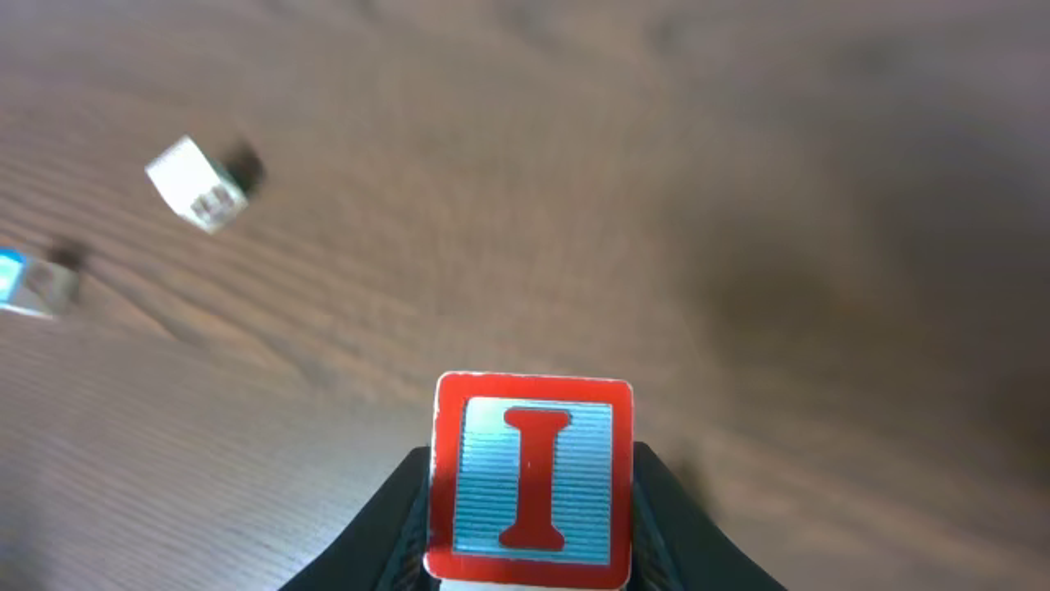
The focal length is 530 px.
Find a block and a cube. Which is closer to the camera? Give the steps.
Block: at (534, 432), depth ~ 7.8 cm
Cube: at (38, 281), depth ~ 30.3 cm
Compare the depths: 7.8 < 30.3
Closer to the camera: block
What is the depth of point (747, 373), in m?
0.25
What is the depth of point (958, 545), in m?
0.22
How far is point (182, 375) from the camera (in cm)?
29.1
